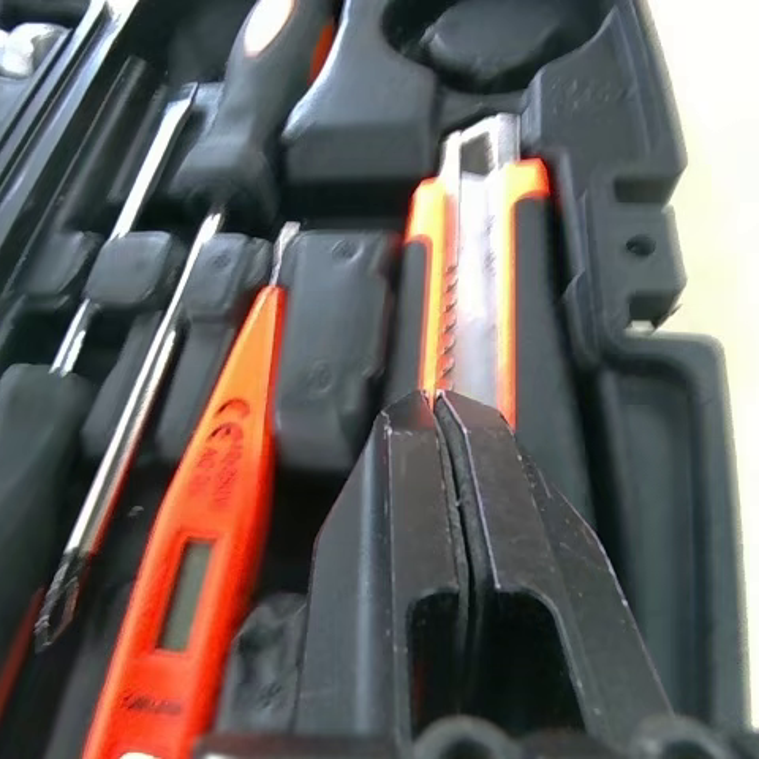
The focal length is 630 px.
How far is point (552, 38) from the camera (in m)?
0.159
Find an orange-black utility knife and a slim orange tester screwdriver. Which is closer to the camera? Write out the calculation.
Orange-black utility knife: pixel (468, 269), depth ≈ 12.4 cm
Slim orange tester screwdriver: pixel (201, 539), depth ≈ 10.0 cm
Comparison: 10.0 < 12.4
Answer: slim orange tester screwdriver
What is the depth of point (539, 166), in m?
0.133
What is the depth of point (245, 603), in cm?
9.9
